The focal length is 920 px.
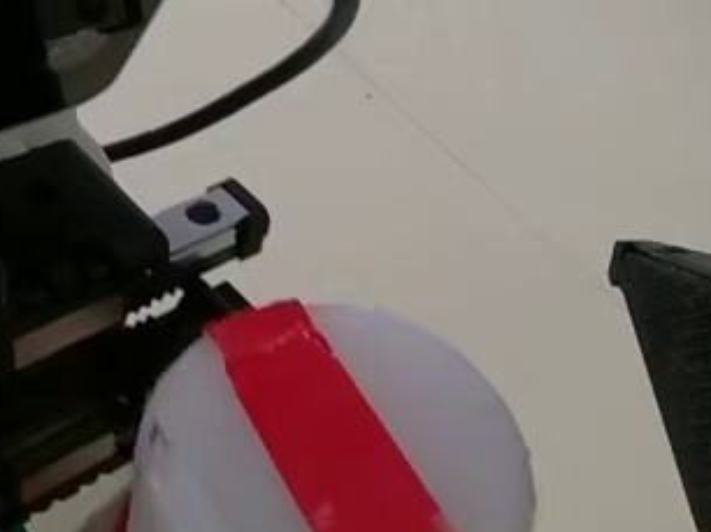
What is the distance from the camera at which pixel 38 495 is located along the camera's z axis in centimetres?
14.3

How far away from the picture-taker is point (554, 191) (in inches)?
17.02

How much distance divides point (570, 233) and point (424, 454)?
32.8 cm

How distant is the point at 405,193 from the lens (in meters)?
0.422

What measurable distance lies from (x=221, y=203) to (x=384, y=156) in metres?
0.279

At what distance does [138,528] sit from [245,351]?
0.073 ft

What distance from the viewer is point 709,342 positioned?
9.2 centimetres

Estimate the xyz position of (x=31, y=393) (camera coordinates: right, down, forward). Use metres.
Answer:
(-0.053, 0.021, 0.145)

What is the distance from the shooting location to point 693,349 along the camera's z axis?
3.74 inches

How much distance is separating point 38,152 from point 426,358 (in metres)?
0.080

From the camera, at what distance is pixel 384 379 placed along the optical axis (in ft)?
0.336

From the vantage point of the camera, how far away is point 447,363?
0.106m

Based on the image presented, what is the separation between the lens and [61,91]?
0.447ft

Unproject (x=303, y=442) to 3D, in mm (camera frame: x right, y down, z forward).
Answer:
(-6, 18, 95)

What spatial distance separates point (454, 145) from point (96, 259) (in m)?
0.329

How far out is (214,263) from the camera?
0.164 m

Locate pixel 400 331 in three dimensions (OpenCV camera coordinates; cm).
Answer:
(0.5, 0.7, 10.8)
